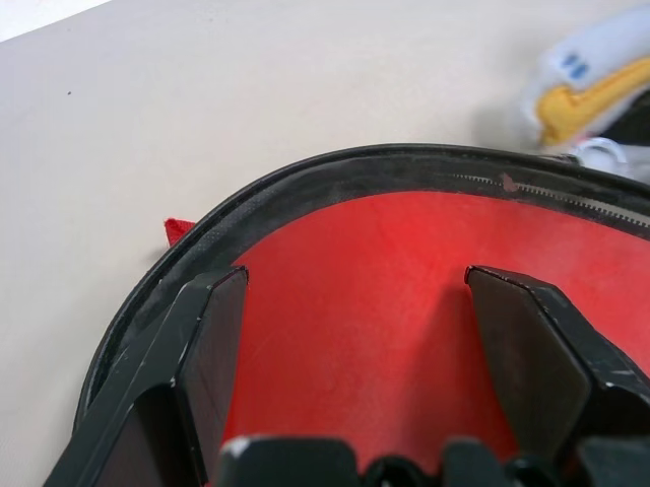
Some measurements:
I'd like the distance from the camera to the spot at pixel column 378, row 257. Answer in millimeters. 119 millimeters
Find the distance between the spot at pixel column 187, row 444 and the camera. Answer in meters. 0.062 meters
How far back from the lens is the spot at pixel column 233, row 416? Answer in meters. 0.091 meters
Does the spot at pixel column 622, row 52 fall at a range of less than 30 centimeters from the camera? yes
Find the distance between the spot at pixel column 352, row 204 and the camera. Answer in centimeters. 13.2 centimeters
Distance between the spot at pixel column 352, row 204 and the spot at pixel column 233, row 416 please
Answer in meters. 0.073 meters
